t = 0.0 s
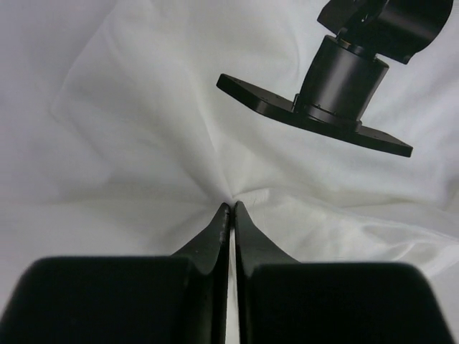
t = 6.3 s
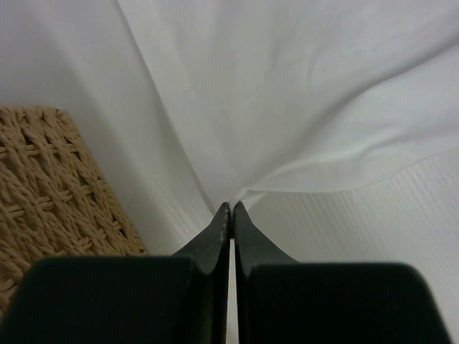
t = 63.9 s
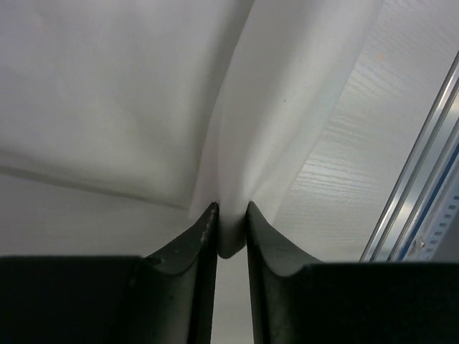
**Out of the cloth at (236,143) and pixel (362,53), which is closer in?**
The cloth at (236,143), by the look of it.

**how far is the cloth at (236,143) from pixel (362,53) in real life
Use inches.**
Around 4.3 inches.

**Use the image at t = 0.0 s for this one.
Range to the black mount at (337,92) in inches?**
That's 5.3 inches.

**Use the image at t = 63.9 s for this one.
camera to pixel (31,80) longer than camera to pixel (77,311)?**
yep

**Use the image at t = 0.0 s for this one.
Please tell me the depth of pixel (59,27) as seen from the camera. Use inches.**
Roughly 4.6 inches from the viewpoint.

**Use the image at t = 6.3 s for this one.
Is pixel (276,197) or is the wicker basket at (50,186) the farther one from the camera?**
Pixel (276,197), I'd say.

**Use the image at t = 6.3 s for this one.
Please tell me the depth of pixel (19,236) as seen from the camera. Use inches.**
Depth: 5.4 inches.

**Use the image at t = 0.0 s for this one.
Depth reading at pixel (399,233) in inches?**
Depth: 6.7 inches.

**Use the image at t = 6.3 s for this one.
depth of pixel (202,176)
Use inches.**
Around 8.3 inches.

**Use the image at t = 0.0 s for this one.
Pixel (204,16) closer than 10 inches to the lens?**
yep

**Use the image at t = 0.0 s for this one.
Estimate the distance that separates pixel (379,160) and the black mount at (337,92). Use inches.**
approx 2.1 inches

